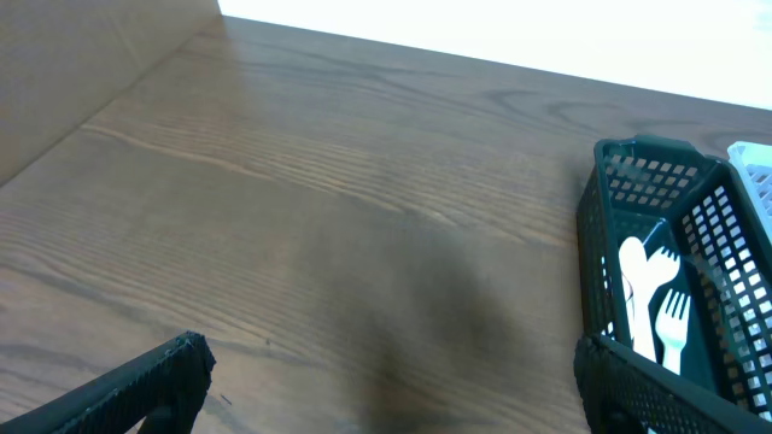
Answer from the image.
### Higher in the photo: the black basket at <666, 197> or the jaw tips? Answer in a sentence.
In the photo, the black basket at <666, 197> appears higher than the jaw tips.

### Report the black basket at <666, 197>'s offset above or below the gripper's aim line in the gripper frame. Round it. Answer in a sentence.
The up/down offset of the black basket at <666, 197> from the tool axis, in the gripper's own frame, is 4in down.

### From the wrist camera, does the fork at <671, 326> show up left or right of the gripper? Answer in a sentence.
The fork at <671, 326> lies to the gripper's right.

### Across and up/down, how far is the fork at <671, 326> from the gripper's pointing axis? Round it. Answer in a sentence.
To center the fork at <671, 326> on the tool axis, the gripper moves 10in right and 7in down.

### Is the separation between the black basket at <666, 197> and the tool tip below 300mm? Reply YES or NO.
NO

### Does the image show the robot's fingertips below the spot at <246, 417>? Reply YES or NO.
NO.

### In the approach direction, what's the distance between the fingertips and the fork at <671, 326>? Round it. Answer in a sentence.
The along-axis distance from the fingertips to the fork at <671, 326> works out to 8in.

